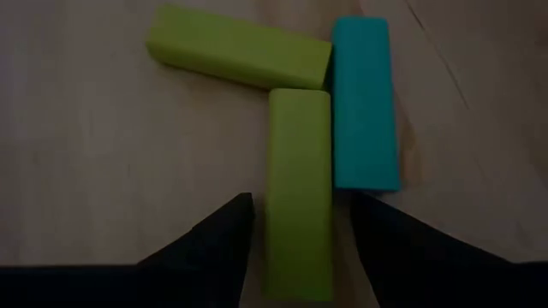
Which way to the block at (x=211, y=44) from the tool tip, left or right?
left
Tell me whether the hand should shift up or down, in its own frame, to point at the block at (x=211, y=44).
up
